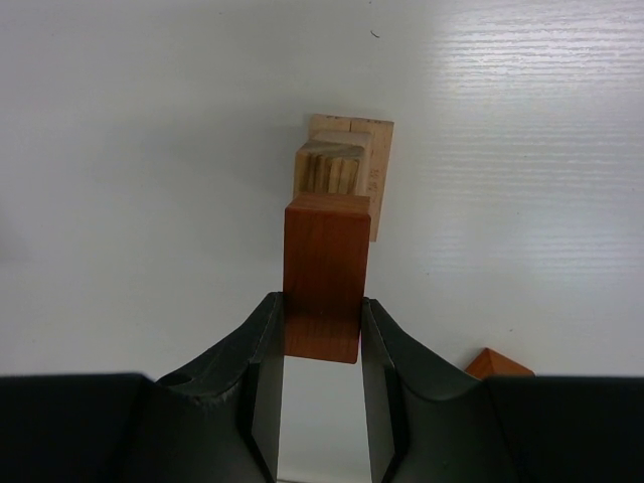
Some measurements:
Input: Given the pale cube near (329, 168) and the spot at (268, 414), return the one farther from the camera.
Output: pale cube near (329, 168)
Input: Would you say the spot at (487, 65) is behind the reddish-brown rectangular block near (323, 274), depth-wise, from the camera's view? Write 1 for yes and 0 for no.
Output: 1
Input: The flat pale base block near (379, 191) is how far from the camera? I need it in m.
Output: 0.247
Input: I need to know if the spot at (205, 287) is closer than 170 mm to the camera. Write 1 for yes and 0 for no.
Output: 0
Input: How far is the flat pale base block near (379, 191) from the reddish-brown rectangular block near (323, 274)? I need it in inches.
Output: 4.9
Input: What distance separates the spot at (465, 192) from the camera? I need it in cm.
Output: 24.8
